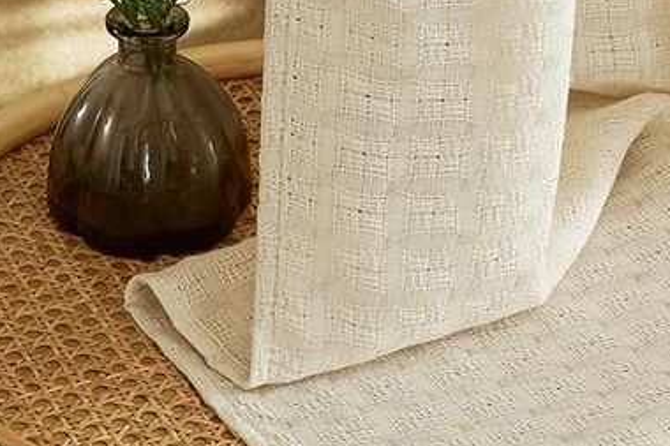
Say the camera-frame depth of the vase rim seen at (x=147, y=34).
131.7 cm

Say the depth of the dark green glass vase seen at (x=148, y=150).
132.2 cm

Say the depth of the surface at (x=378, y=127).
119.7 cm

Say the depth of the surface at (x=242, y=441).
122.9 cm

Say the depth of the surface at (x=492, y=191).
122.5 cm

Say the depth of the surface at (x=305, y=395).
124.3 cm

